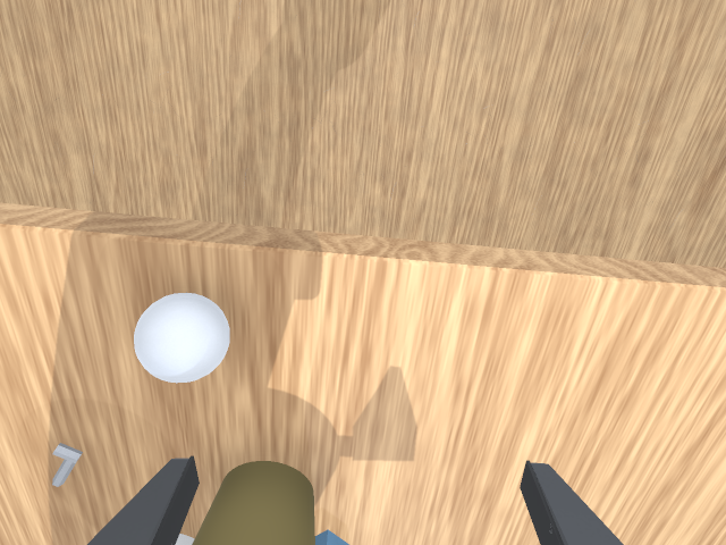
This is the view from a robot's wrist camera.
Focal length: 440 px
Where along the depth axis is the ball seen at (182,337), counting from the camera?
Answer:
7.6 inches
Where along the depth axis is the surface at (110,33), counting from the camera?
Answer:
34.4 inches
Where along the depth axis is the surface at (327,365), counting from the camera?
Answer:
9.8 inches
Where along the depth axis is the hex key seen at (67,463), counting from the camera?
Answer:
10.9 inches
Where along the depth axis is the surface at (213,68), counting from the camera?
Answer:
35.6 inches
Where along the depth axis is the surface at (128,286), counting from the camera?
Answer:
8.9 inches
